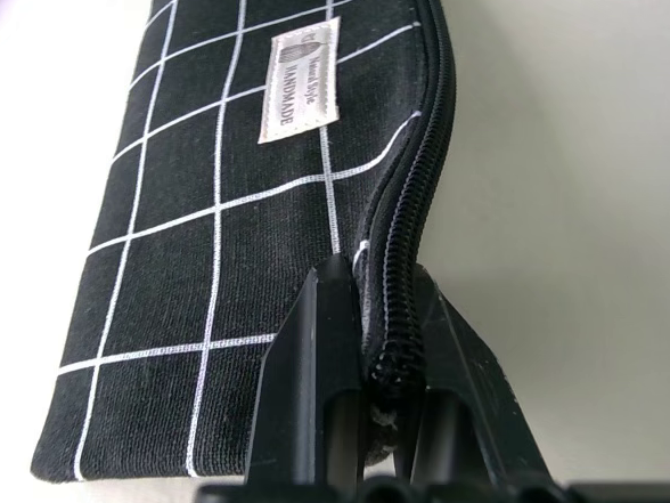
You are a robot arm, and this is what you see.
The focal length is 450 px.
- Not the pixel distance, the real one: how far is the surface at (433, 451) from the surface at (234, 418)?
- 5.0 centimeters.
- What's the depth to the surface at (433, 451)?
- 6.3 centimeters.
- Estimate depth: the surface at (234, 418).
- 9.8 centimeters.
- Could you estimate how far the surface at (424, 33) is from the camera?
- 11.6 centimeters.
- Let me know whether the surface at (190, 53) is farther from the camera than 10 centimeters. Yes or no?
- Yes.
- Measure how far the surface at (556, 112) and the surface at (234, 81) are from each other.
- 10.3 centimeters.
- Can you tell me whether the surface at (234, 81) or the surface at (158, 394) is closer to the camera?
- The surface at (158, 394).
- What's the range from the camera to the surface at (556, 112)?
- 13.1 centimeters.
